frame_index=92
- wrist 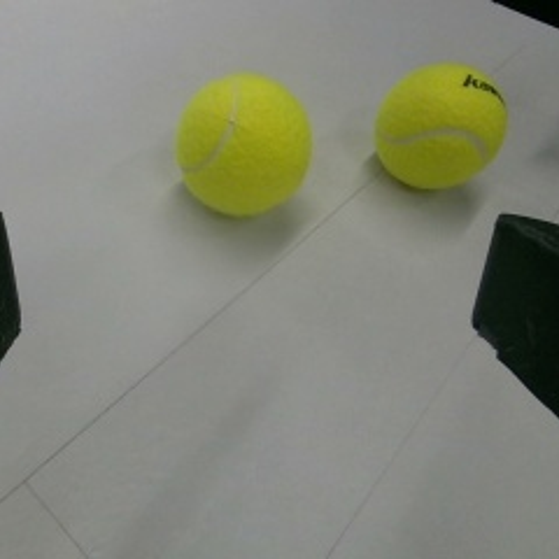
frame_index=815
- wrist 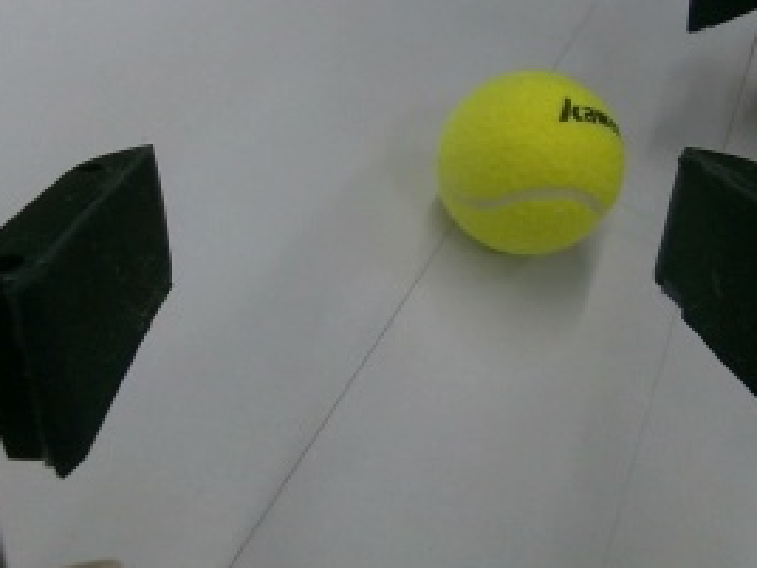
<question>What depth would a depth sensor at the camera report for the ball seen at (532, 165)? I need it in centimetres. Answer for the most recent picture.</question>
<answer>19</answer>
